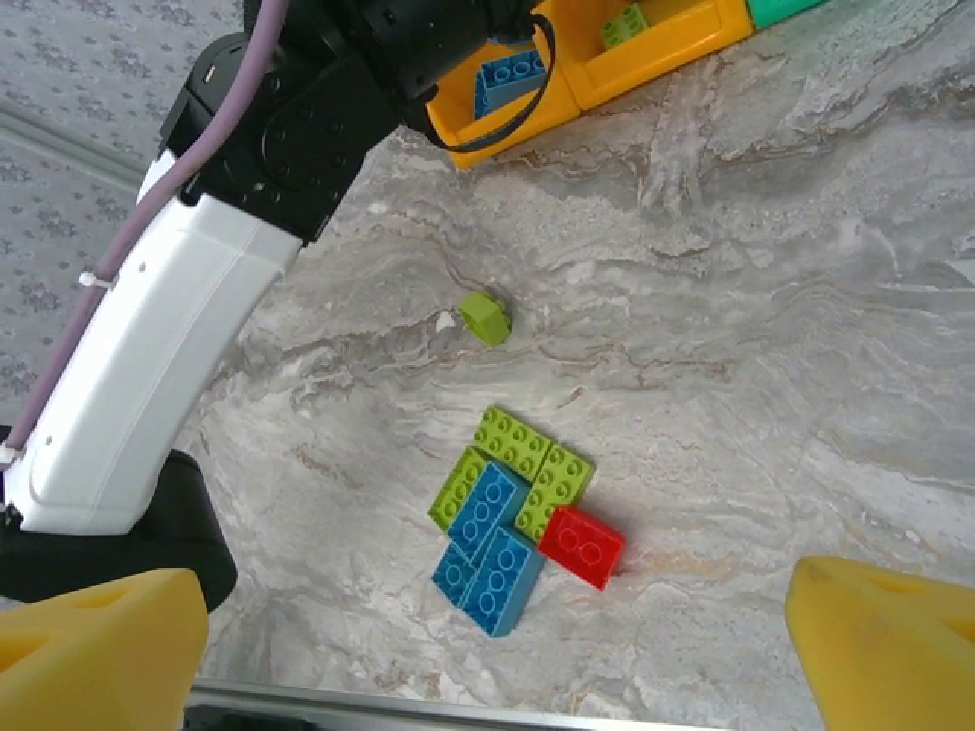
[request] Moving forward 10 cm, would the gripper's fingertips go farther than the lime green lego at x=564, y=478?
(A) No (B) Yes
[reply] (A)
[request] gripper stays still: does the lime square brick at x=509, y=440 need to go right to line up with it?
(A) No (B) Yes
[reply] (A)
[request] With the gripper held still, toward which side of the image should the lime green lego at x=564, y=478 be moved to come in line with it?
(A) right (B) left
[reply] (B)
